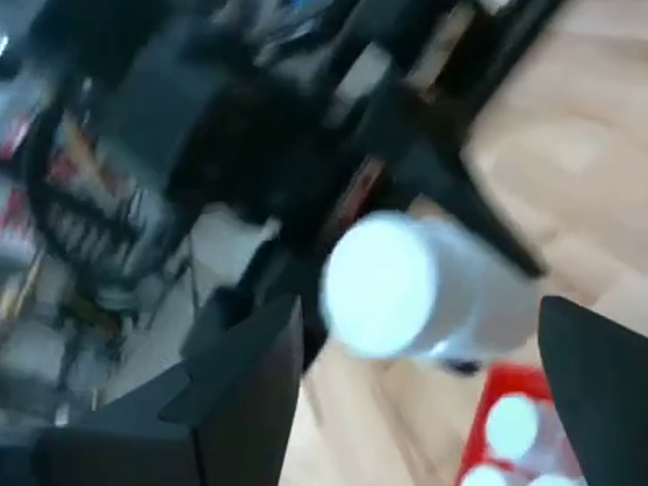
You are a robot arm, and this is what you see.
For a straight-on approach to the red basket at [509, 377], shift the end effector 75 mm to the right and 149 mm down.
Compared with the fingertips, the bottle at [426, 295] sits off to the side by 2 mm to the right.
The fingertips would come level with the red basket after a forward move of 187 mm.
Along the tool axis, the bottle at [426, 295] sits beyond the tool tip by 16 mm.
